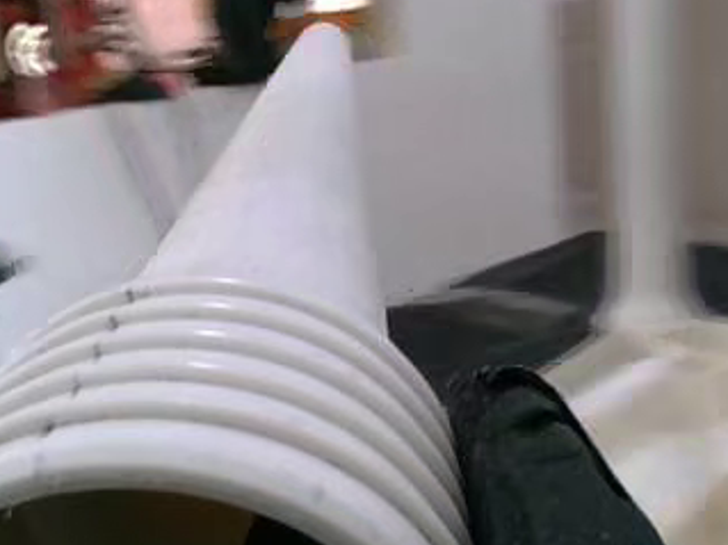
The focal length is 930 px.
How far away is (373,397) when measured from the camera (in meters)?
0.070

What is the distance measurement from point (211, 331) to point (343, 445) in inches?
0.57

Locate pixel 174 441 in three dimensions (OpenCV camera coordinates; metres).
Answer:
(-0.012, 0.011, 0.058)

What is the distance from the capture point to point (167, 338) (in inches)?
2.71

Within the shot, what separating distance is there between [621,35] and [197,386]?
49.6cm

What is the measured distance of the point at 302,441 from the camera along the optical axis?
0.061 meters

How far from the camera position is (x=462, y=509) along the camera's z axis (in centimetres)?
7.2

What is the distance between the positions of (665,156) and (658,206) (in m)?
0.028

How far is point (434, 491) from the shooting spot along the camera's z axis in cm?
6.8

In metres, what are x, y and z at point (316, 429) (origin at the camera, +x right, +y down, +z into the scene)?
(-0.003, 0.011, 0.062)

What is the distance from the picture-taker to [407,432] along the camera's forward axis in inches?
2.79

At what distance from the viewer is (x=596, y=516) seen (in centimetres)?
6.8

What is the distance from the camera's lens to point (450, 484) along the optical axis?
0.072 meters

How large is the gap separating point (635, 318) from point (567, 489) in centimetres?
49.0

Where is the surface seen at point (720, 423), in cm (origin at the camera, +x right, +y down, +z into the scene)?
(16.7, 7.1, 43.4)

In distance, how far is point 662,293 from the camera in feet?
1.756

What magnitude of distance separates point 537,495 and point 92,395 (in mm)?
34

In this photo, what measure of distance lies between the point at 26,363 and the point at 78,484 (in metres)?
0.017
